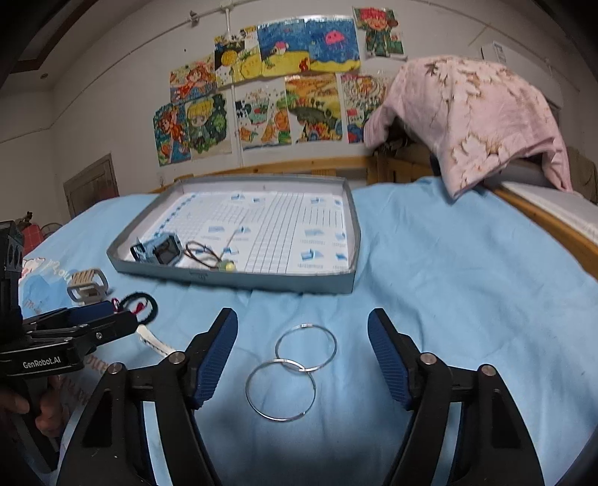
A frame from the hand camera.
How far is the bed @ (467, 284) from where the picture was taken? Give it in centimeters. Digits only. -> 15
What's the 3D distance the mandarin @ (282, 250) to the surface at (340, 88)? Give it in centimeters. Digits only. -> Not in the image.
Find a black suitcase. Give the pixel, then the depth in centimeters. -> No black suitcase in this image.
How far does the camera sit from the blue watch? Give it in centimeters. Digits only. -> 25
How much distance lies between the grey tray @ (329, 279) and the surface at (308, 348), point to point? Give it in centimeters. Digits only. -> 8
